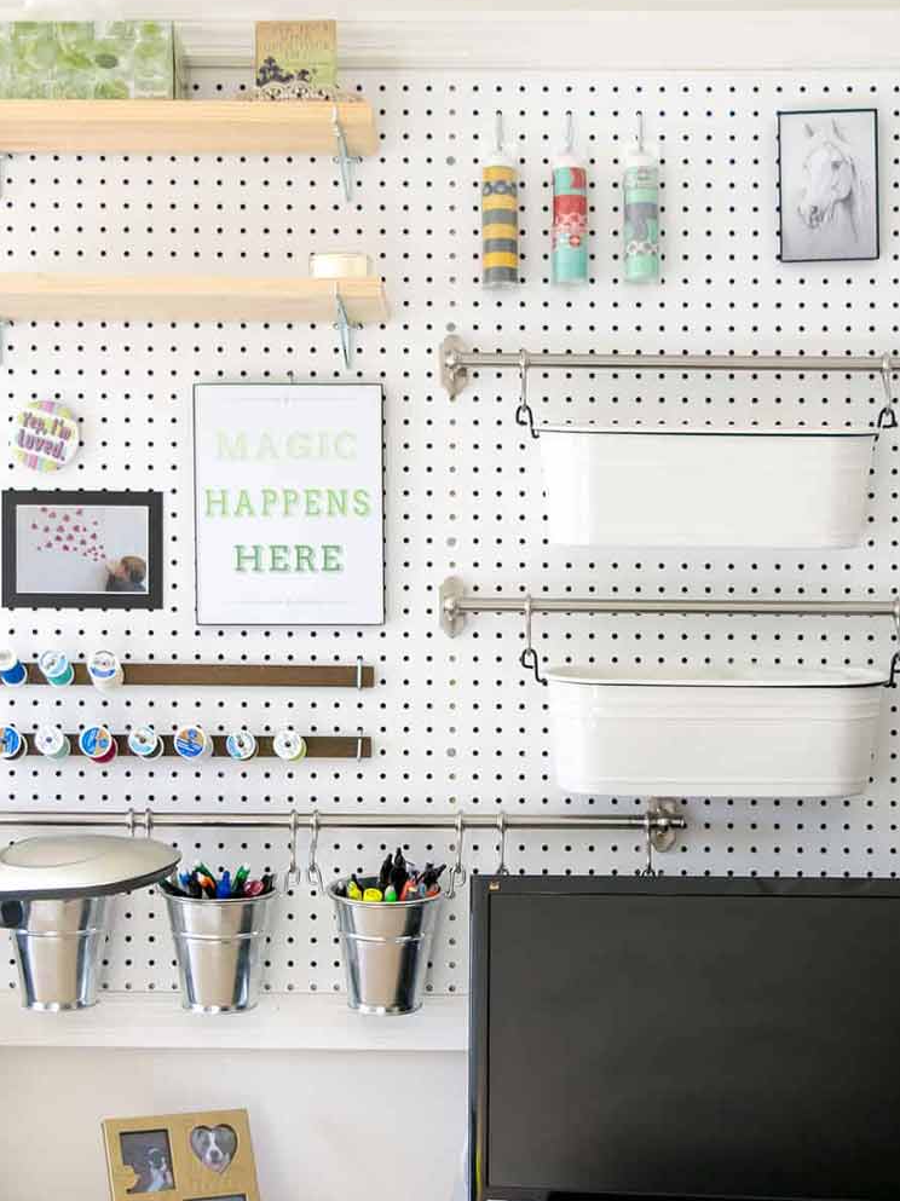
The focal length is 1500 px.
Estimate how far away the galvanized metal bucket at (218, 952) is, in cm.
160.2
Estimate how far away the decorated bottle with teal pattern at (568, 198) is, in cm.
163.8
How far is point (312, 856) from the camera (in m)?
1.694
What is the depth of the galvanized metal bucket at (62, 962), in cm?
158.7
